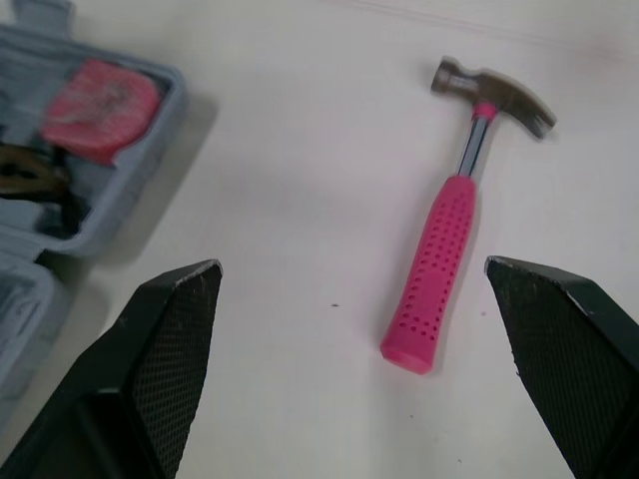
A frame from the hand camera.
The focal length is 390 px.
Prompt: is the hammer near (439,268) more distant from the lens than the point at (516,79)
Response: nope

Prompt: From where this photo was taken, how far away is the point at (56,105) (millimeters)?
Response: 205

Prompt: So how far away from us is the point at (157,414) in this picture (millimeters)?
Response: 62

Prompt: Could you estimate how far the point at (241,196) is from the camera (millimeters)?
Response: 201

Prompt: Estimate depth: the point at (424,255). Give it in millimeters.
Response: 181

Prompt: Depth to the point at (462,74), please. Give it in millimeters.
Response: 226

